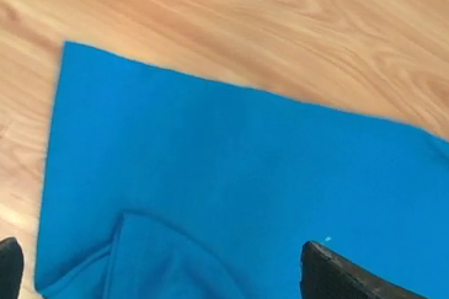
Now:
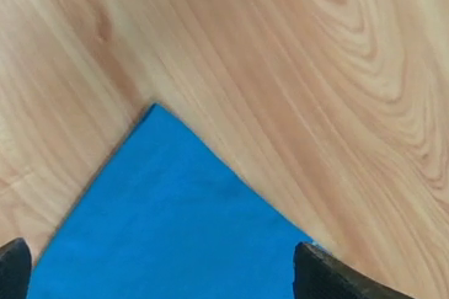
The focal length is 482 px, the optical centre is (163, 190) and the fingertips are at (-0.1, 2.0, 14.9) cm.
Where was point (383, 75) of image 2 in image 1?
out of view
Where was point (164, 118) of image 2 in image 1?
[76, 48]
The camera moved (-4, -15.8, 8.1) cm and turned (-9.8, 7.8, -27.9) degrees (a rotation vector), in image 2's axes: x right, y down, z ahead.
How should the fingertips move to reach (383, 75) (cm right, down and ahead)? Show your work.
In image 1: out of view, so can't triangulate
Depth ≈ 27.5 cm
Right of the camera ≈ 12.7 cm
Down from the camera ≈ -6.6 cm
Offset = (right, down, depth) - fingertips = (12.7, -6.6, 27.5) - (-0.1, 2.0, 14.9) = (12.8, -8.6, 12.6) cm
Between the fingers? no
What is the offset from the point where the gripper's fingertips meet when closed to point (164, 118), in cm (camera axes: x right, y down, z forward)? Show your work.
In image 1: (76, 48)
Lens distortion: small
With the camera's turn undone = (76, 48) rotated by (9.8, -7.8, 27.9) degrees = (106, -93)
Parallax in y = -93 - 118 = -211 px
Pixels from centre = -93 - 190 = -283 px
Depth = (focal length * move down - pixels from centre * move ahead) / parallax = (482 * (-15.8) - (-283) * 8.1) / (-211) = (-7615.6 - (-2292.3)) / (-211) = -5323.3 / (-211) = 25.2 cm
Right of the camera = (x - centre x) * depth / focal length = (164 - 163) * 25.2 / 482 = 0.1 cm
Down from the camera = (y - centre y) * depth / focal length = (118 - 190) * 25.2 / 482 = -3.8 cm
Offset = (right, down, depth) - fingertips = (0.1, -3.8, 25.2) - (-0.1, 2.0, 14.9) = (0.2, -5.8, 10.3) cm
Between the fingers? no
